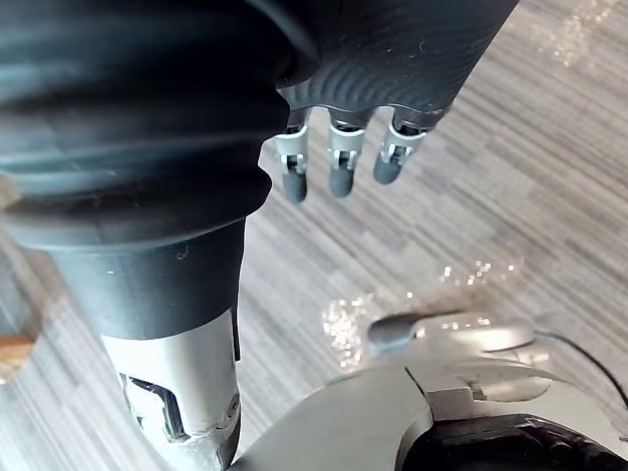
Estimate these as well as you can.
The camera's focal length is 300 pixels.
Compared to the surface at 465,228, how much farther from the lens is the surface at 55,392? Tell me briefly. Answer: Roughly 228 millimetres.
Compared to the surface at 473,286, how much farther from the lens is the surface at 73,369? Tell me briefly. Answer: Roughly 240 millimetres.
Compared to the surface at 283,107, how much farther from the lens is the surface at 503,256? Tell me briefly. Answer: Roughly 452 millimetres.
